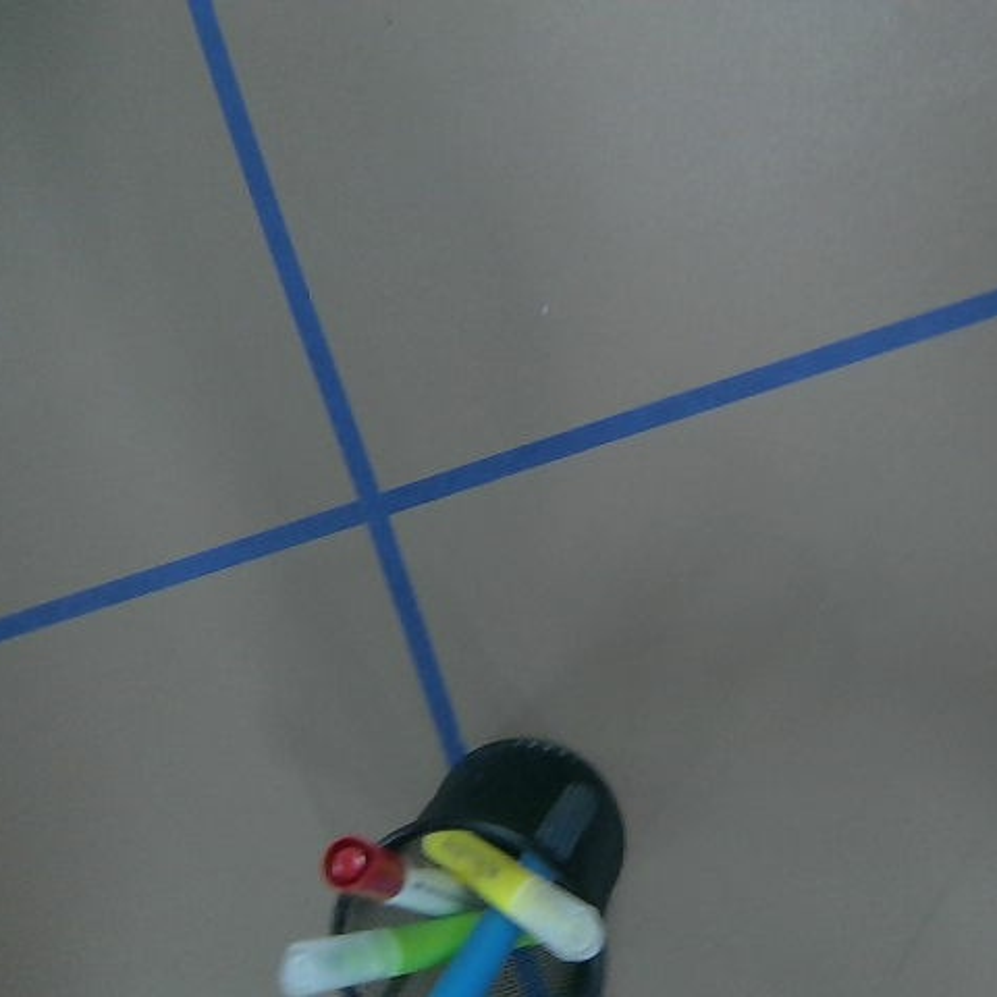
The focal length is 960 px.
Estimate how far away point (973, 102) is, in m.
0.364
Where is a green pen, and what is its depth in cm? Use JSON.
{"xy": [360, 956], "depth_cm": 29.0}
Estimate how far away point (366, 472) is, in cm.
40.2
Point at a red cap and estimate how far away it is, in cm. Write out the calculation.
Position in the image: (360, 867)
Edge pixels: (325, 859), (404, 876)
Span in pixels = sqrt((404 - 325)**2 + (876 - 859)**2) = 81 px
Physical span ~ 2.5 cm
Depth = focal length * physical span / span in pixels = 960 * 2.5 / 81 = 29.6 cm
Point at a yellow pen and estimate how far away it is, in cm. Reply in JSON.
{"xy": [559, 919], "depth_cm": 28.2}
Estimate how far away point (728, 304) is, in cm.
37.9
